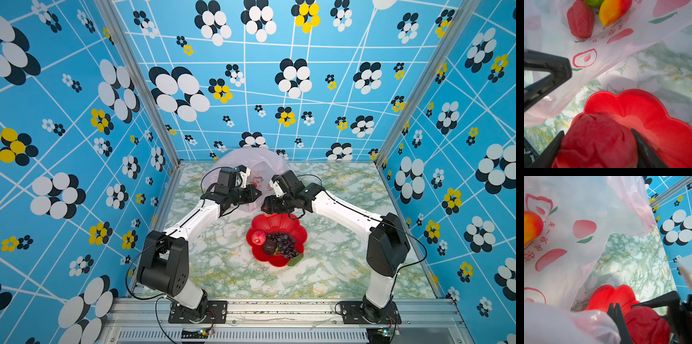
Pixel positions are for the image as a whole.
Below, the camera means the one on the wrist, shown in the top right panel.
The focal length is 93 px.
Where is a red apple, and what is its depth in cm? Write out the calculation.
Position in the image: (580, 18)
Edge pixels: (568, 21), (594, 16)
Size in the image = √((594 - 568)² + (21 - 16)²) = 26 px
True size ≈ 7.3 cm
Depth = focal length · true size / size in the image = 93 · 7.3 / 26 = 26.1 cm
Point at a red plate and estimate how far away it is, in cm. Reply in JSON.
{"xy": [657, 113], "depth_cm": 16.3}
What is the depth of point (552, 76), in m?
0.076
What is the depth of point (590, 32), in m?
0.256
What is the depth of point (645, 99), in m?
0.168
